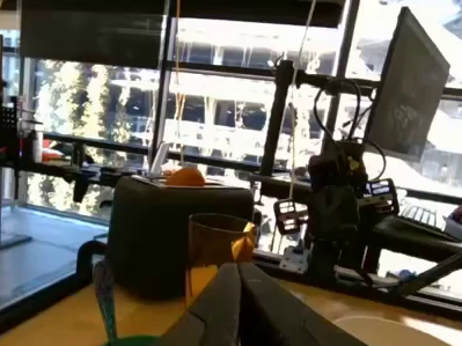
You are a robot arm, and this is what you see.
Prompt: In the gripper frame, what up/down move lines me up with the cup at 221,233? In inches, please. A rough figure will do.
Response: down: 5

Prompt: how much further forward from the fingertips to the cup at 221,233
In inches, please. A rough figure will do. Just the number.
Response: 12

